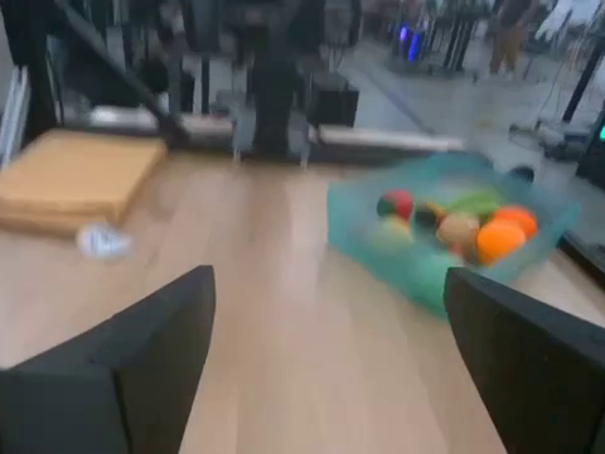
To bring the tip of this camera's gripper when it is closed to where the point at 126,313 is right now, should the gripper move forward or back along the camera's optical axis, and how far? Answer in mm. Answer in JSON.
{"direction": "back", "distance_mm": 35}

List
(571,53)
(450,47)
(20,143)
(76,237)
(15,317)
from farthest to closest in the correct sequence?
1. (450,47)
2. (571,53)
3. (20,143)
4. (76,237)
5. (15,317)

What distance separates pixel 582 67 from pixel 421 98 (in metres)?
1.470

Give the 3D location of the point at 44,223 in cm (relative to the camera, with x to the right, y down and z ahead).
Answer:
(-27.2, -0.3, 41.6)

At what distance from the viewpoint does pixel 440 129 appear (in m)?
3.688

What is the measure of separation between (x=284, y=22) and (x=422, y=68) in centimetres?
505.7

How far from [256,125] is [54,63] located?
0.312 metres

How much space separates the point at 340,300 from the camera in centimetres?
39.2

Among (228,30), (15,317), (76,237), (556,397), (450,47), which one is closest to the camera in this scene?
(556,397)

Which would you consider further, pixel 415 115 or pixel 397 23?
pixel 397 23

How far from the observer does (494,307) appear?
0.084m

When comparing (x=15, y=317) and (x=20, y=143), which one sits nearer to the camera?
(x=15, y=317)

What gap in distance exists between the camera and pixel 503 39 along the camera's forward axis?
170.29 inches

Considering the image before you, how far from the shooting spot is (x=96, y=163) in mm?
531

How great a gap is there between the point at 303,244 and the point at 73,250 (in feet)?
0.791

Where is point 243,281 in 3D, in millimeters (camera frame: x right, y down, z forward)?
(-58, 53, 397)

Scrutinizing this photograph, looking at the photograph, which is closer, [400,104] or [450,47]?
[400,104]

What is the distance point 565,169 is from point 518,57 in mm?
1725

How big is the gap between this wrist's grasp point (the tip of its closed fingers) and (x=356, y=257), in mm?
343

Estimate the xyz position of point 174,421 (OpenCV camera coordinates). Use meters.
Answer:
(-0.028, 0.043, 0.089)

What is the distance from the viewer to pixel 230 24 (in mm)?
362

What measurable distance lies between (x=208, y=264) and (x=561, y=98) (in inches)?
177.08

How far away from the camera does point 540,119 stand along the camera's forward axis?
150.11 inches

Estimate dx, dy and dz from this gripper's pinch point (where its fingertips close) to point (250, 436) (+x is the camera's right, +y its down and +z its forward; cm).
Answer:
(-4.0, 11.9, 15.4)

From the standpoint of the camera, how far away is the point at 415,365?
335 mm

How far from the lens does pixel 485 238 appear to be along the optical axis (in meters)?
0.460

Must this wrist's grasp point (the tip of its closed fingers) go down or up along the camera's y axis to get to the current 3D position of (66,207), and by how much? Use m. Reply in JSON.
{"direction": "up", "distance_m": 0.038}
